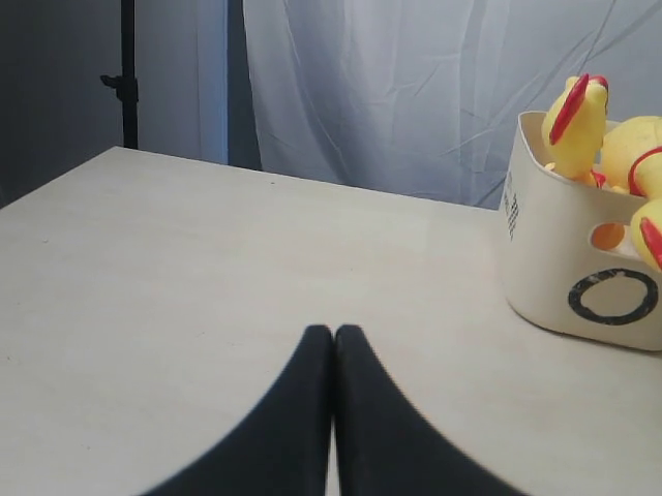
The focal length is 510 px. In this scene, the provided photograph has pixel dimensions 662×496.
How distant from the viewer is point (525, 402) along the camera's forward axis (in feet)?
1.248

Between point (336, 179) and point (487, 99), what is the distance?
0.965 ft

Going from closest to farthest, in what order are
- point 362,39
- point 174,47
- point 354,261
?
point 354,261 < point 362,39 < point 174,47

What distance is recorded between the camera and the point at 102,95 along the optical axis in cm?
92.2

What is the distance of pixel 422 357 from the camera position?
1.351 ft

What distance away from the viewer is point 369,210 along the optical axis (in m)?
0.642

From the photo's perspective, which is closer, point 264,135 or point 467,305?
point 467,305

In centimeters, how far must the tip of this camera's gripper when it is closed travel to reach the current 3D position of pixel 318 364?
2.5

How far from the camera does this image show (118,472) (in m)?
0.300

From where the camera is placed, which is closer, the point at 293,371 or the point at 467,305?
the point at 293,371

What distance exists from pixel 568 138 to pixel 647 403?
8.57 inches

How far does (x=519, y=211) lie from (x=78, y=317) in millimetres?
392

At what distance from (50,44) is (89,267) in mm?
657

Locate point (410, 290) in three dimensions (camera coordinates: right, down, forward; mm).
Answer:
(78, 64, 492)

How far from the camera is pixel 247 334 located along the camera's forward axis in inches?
16.39

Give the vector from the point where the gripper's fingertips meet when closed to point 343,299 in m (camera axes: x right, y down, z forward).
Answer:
(0.012, 0.037, 0.351)

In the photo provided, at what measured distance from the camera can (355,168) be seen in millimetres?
893

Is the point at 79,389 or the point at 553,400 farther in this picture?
the point at 553,400

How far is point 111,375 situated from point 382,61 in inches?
23.73

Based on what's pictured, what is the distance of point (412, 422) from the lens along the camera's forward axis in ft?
0.254

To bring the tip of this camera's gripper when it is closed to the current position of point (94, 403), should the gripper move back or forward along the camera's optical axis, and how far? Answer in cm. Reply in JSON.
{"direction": "forward", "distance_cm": 22.2}

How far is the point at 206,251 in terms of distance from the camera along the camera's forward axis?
1.705 ft

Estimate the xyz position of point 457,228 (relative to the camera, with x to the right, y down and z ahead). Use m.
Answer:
(0.156, 0.005, 0.620)

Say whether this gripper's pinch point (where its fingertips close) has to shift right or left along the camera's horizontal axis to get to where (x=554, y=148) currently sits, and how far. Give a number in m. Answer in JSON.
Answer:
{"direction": "right", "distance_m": 0.150}

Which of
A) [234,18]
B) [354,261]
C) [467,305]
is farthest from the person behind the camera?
[234,18]

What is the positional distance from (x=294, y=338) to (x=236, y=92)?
69.9 cm

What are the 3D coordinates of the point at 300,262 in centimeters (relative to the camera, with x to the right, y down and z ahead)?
(-2.9, 3.9, 51.8)
